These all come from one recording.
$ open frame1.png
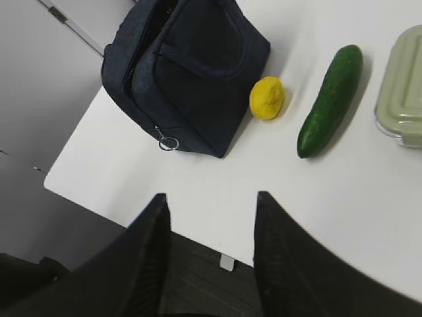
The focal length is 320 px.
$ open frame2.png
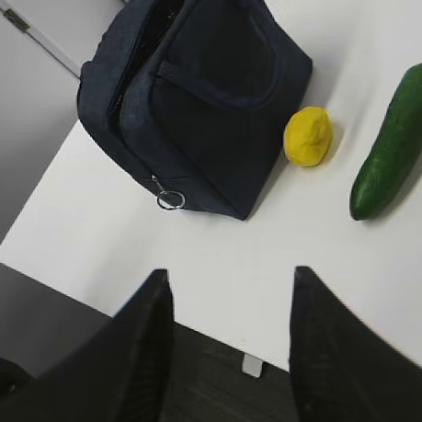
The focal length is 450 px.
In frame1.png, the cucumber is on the right.
